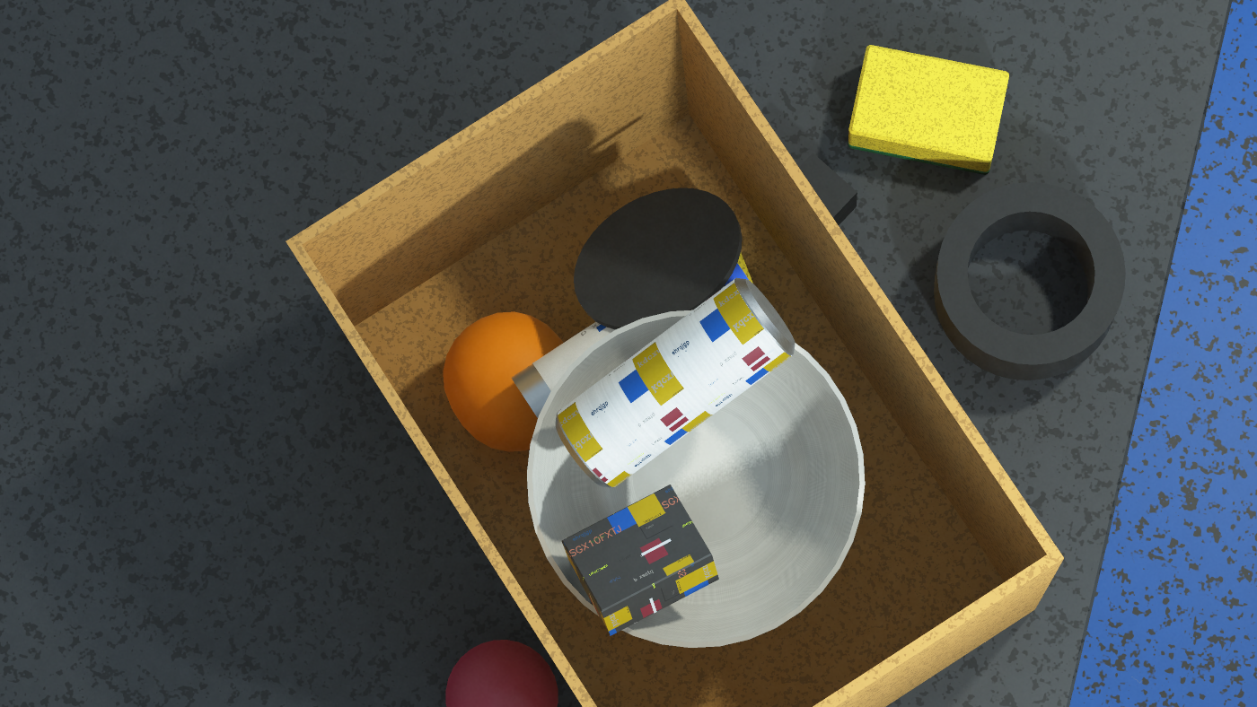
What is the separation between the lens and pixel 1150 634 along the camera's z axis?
9.191 feet

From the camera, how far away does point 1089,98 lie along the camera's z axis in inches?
80.15

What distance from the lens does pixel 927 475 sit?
1990 mm

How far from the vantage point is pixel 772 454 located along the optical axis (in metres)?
1.90

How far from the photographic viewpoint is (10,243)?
80.78 inches

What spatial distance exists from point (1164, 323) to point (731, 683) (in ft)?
3.28

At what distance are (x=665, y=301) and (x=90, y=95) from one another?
427mm

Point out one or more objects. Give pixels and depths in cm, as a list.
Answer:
- coaster (657, 257): 190.9 cm
- box (640, 560): 182.1 cm

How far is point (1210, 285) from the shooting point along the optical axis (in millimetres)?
2860

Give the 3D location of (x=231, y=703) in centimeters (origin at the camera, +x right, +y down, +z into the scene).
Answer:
(-24.1, 21.2, 198.6)

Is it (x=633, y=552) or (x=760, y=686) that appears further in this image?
(x=760, y=686)

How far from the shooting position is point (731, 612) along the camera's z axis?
1869 mm

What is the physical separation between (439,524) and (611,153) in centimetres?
25.1

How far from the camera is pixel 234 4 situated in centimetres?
207.6

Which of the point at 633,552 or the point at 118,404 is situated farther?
the point at 118,404

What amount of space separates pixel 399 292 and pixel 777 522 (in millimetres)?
291

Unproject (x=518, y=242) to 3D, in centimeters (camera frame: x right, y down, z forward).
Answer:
(-6.8, -6.9, 203.2)
